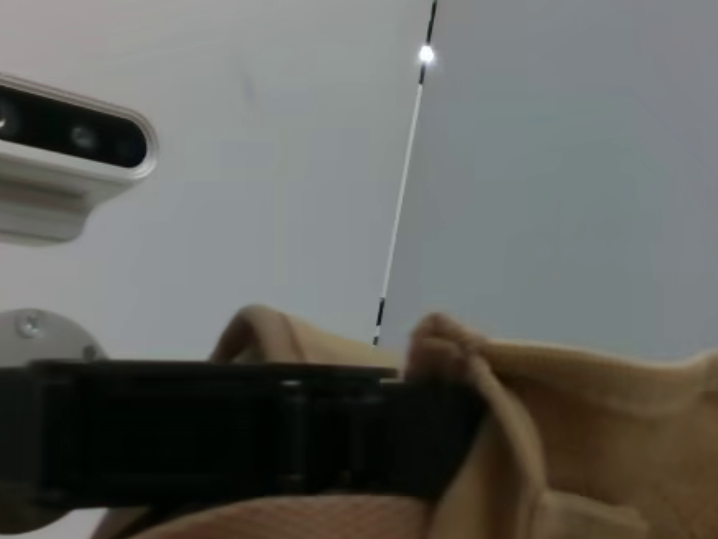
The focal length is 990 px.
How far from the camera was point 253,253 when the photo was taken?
0.850m

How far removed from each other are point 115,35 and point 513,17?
12.76 inches

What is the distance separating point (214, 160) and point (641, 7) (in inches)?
14.10

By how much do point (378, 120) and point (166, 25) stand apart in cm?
20.7

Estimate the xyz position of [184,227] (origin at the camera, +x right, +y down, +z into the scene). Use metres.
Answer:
(-0.140, -0.034, 0.818)

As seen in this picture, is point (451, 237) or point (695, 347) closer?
point (695, 347)

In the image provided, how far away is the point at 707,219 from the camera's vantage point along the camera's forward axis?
640 mm

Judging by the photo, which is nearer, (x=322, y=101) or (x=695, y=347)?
(x=695, y=347)

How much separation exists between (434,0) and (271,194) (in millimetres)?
250

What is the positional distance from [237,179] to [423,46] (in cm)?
22.7

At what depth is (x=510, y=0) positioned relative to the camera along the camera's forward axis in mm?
849

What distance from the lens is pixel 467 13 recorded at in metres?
0.895

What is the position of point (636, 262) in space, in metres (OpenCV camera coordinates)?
(0.193, -0.005, 0.681)

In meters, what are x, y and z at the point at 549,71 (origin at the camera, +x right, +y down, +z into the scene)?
(0.153, -0.160, 0.792)

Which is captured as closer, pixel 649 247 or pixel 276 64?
pixel 649 247

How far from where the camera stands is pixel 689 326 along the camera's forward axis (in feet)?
2.086

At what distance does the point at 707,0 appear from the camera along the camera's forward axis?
0.676 meters

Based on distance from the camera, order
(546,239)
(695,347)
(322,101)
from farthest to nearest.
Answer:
(322,101), (546,239), (695,347)

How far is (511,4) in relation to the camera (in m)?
0.846

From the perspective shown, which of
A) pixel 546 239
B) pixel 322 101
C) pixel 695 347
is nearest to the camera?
pixel 695 347

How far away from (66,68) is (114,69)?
0.035 metres

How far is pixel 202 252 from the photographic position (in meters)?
0.827

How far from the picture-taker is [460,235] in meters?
0.842
